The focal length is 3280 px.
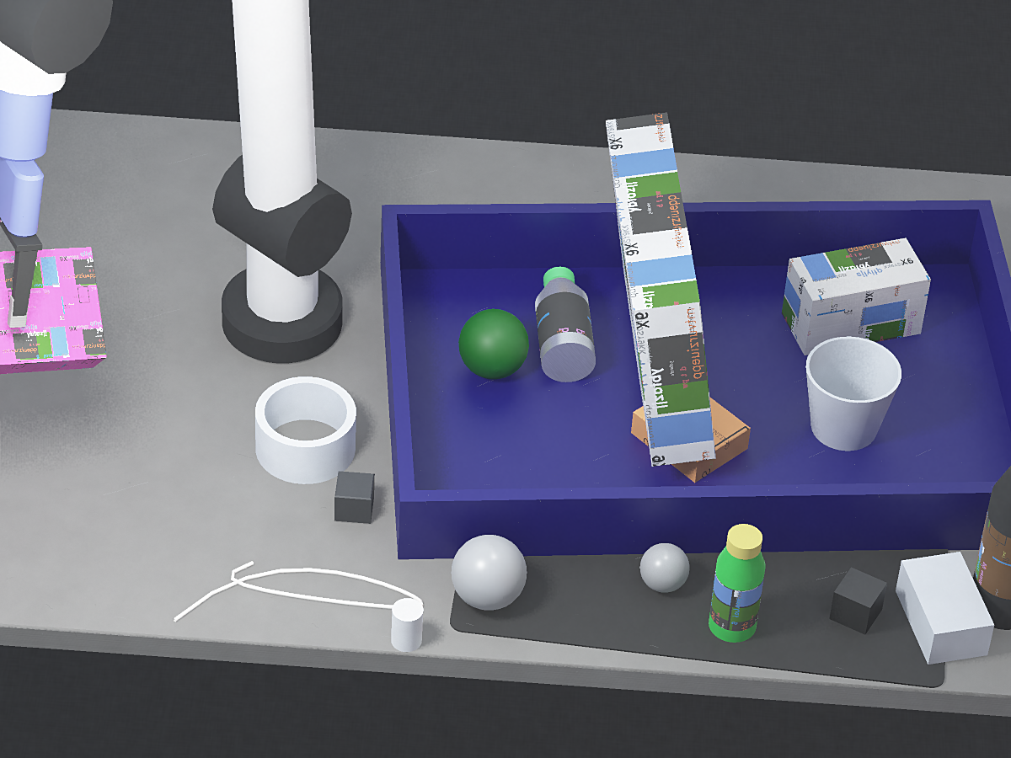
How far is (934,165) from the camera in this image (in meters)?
4.395

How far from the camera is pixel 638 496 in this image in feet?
9.555

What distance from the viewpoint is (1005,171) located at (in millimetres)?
4393

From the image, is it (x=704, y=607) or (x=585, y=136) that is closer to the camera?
(x=704, y=607)

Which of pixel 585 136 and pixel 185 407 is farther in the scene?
pixel 585 136

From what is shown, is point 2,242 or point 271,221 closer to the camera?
point 271,221

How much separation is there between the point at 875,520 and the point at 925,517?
0.045 m

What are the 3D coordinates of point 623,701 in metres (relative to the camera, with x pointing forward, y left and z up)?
(3.688, -0.133, -0.364)

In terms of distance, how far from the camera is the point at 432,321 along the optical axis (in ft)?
10.401

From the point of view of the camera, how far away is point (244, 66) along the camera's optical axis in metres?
2.899

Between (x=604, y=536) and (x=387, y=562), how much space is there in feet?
0.643

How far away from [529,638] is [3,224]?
0.587m

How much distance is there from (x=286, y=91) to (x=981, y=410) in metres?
0.737

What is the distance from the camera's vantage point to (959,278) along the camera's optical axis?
325.2 centimetres

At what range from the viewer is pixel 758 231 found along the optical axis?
3219 mm

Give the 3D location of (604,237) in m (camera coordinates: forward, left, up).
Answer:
(3.211, -0.097, 0.139)

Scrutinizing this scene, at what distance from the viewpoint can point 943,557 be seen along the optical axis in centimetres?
292.2

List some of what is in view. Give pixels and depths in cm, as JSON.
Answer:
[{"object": "ball", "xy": [665, 568], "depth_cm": 289.9}]
